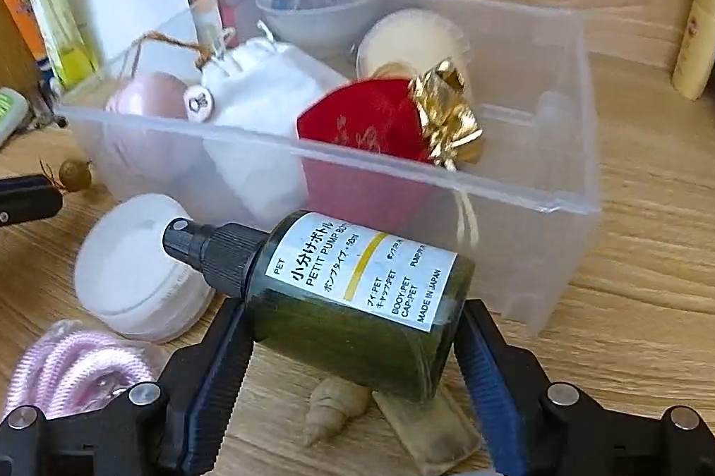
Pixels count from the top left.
(1) Please report the distance between the lens and the dark bottle. (in millimeters) Format: JSON
Solution: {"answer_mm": 93}
(2) For my lab report, what is the width of the dark bottle, in millimeters? Format: JSON
Solution: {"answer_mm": 37}
